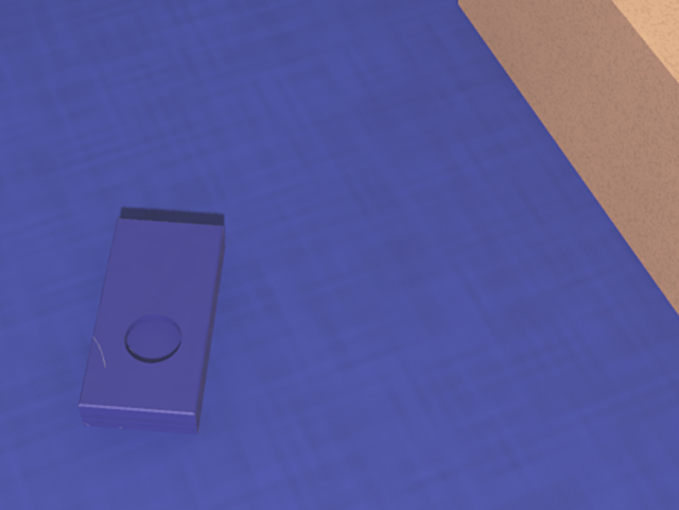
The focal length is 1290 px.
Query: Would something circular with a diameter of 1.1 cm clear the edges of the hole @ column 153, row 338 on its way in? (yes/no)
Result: yes
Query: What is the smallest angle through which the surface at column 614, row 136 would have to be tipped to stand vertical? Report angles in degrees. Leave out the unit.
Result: 0
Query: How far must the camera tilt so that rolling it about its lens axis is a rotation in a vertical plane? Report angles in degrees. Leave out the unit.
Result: 55
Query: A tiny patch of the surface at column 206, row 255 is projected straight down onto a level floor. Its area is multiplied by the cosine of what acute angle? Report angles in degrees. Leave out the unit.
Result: 0
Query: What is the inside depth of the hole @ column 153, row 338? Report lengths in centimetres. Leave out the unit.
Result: 0.3
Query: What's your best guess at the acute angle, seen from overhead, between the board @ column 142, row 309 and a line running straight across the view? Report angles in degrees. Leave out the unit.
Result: 86
